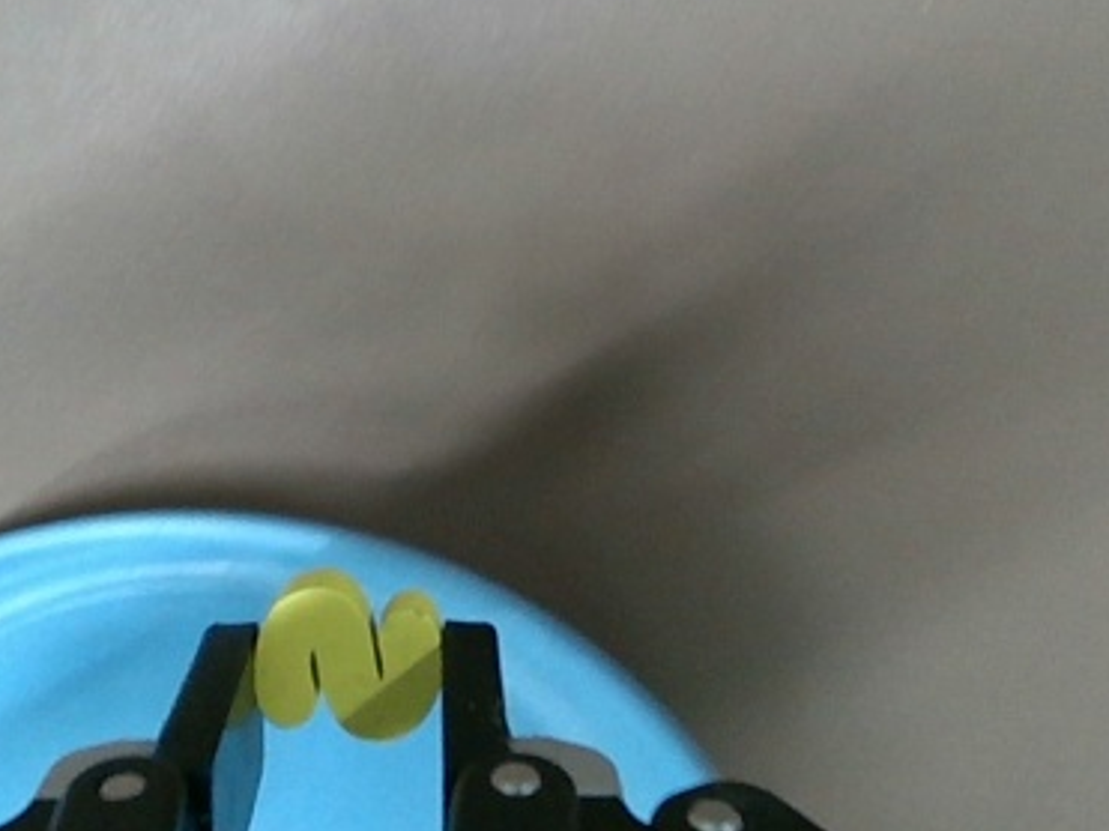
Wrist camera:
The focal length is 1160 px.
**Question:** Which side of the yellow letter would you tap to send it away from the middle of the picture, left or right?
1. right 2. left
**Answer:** 1. right

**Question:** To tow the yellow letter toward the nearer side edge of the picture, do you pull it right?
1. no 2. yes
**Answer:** 1. no

